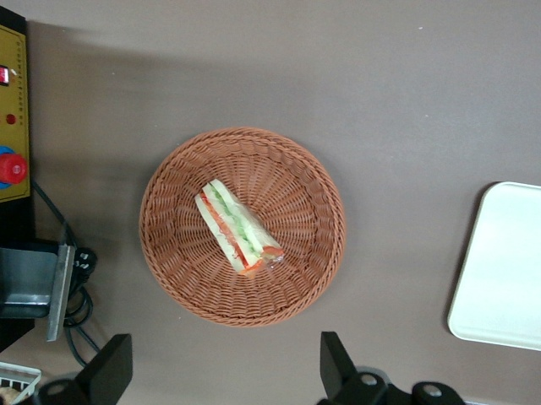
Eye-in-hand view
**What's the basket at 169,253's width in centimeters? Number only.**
29.1

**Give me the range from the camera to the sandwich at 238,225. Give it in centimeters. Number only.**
42.4

